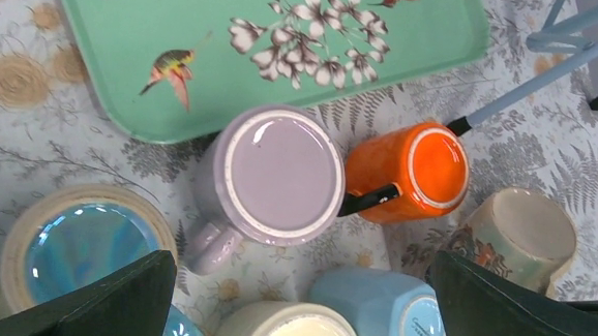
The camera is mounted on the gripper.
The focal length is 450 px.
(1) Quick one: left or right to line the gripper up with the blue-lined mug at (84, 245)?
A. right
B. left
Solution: B. left
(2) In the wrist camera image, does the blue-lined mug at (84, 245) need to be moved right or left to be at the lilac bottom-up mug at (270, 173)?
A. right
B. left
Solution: A. right
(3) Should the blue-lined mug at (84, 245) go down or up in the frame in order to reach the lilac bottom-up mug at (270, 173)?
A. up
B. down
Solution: A. up
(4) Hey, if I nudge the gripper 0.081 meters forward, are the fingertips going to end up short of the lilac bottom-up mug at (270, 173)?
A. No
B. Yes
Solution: B. Yes
